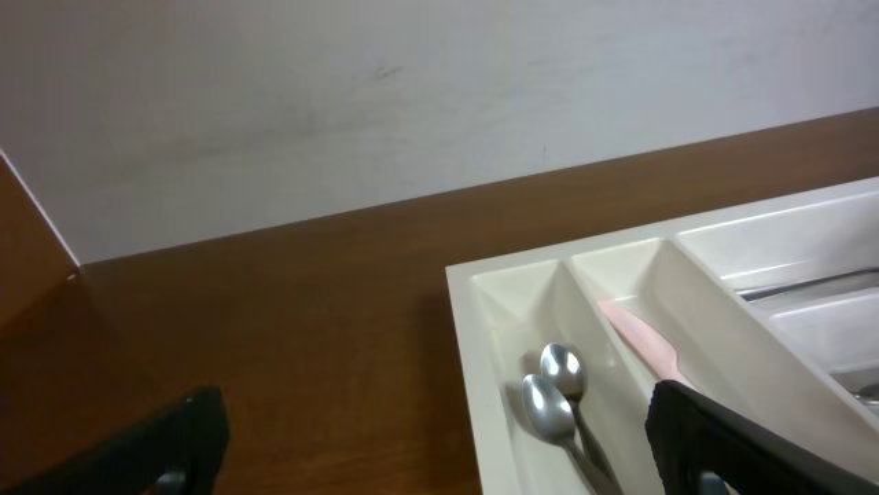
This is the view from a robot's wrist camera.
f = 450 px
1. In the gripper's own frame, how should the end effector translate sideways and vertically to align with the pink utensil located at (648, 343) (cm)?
Right by 14.7cm, then down by 12.6cm
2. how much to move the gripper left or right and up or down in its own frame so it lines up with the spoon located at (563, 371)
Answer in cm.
Right by 7.9cm, then down by 12.5cm
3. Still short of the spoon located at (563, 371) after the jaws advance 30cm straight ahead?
No
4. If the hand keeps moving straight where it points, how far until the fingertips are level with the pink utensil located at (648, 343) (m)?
0.182m
